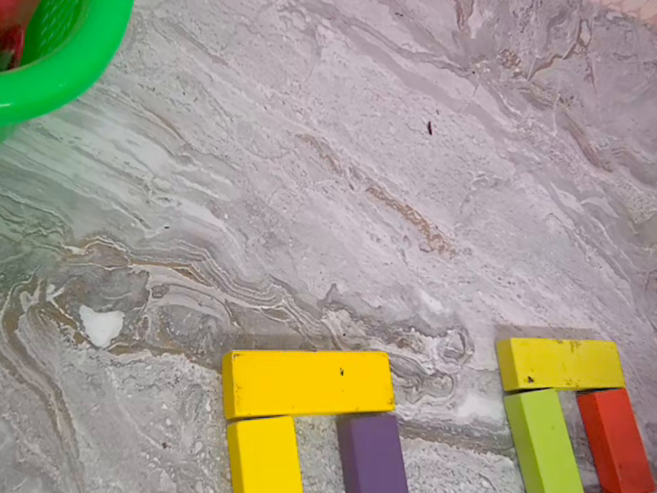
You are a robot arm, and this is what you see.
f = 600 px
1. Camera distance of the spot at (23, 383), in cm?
24.7 cm
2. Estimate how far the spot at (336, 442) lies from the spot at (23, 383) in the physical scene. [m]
0.157 m
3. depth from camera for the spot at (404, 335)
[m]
0.358 m
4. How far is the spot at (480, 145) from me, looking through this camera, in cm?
44.6 cm
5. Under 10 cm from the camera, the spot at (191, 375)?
nope
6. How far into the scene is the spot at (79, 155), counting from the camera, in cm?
29.5 cm
